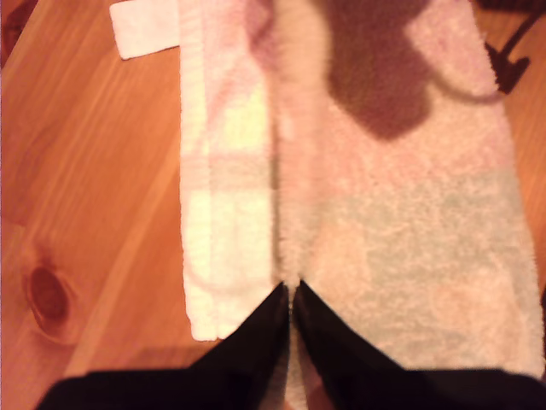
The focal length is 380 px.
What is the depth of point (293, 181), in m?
0.161
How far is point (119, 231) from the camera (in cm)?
18.0
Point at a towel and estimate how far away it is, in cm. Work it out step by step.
Pixel: (398, 219)
Edges: (180, 190), (518, 186)
Apparent size = sqrt((518 - 180)^2 + (190 - 186)^2) = 338 px
Actual size: about 14.3 cm
Depth = focal length * actual size / apparent size = 380 * 14.3 / 338 = 16.1 cm
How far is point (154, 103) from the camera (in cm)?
18.5
